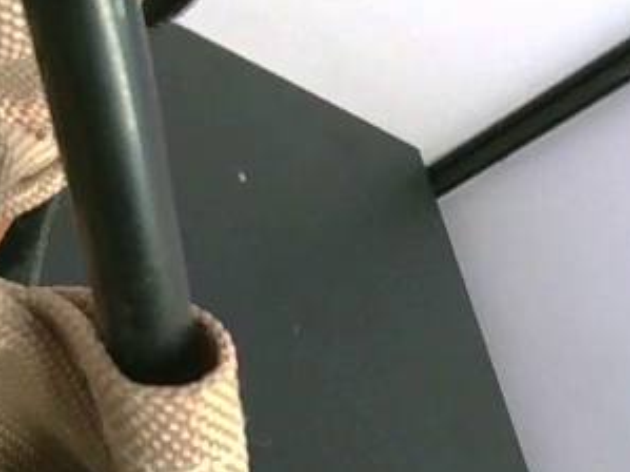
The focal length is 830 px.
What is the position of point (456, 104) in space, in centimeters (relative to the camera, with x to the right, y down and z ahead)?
(14.1, -13.3, 89.3)

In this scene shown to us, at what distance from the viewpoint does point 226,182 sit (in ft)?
2.089

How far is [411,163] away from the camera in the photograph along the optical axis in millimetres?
917

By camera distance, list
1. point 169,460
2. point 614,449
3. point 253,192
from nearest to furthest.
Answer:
point 169,460, point 253,192, point 614,449

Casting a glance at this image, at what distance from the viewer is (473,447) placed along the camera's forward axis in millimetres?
720

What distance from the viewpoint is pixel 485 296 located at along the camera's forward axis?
91.3 centimetres

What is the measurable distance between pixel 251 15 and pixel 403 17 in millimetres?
138

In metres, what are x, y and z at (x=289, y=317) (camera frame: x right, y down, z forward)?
(-0.020, 0.060, 0.614)

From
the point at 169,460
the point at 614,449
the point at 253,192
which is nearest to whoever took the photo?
the point at 169,460

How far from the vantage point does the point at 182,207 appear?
580 millimetres

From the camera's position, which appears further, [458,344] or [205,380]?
[458,344]

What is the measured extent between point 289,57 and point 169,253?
2.371ft

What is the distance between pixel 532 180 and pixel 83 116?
88.6 cm

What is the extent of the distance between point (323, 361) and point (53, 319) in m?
0.548

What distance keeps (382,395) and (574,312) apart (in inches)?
11.02

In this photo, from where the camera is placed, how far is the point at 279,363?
1.895 ft

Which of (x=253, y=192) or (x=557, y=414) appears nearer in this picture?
(x=253, y=192)

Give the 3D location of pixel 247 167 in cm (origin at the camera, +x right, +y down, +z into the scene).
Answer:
(-5.5, -5.4, 67.0)

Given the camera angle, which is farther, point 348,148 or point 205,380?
point 348,148

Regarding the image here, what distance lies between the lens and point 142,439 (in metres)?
0.068

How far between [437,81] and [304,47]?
0.154 metres

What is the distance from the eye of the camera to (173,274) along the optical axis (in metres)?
0.071

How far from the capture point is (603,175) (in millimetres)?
864
